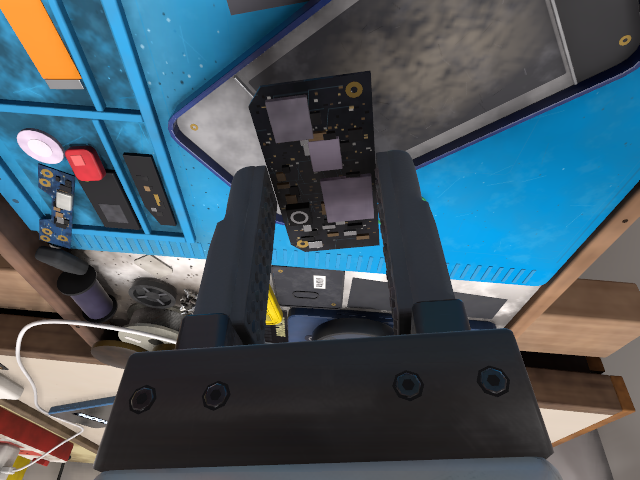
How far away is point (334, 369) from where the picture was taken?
68 mm

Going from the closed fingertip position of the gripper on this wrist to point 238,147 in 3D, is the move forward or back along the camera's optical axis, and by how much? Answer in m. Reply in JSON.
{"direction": "forward", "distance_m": 0.043}

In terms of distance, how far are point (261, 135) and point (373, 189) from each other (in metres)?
0.040

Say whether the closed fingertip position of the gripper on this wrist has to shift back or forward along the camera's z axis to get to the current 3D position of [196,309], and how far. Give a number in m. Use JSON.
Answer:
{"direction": "back", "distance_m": 0.037}

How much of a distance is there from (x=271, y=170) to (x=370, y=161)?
0.031m

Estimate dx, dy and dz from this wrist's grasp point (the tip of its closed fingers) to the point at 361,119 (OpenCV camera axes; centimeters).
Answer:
(1.0, -1.4, -1.7)

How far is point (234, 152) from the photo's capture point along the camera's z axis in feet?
0.571

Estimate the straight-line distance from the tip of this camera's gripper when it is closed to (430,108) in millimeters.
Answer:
55

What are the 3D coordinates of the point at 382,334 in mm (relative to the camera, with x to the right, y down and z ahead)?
(42, 64, 273)

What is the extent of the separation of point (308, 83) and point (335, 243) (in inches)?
2.52

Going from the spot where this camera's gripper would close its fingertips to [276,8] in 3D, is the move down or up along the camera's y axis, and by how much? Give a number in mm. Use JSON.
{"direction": "up", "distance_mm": 55}

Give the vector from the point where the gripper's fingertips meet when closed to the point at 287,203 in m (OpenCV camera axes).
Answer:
(-0.012, 0.007, 0.006)

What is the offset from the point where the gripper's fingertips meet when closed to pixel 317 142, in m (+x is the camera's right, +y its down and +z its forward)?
(-0.002, -0.008, -0.013)

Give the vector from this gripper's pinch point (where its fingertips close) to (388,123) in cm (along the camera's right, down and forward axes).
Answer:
(2.5, -2.6, 2.9)

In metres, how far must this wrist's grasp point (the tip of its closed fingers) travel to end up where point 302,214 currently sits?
0.015

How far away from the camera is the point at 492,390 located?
62 mm

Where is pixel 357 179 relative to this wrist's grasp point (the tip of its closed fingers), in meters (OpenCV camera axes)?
(0.011, 0.001, -0.003)

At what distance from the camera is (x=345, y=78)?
0.338 feet

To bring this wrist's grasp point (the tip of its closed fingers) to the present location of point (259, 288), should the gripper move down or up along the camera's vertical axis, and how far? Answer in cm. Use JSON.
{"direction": "down", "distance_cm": 3.2}

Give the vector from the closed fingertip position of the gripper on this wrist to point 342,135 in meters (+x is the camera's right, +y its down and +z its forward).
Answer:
(0.005, -0.010, -0.013)
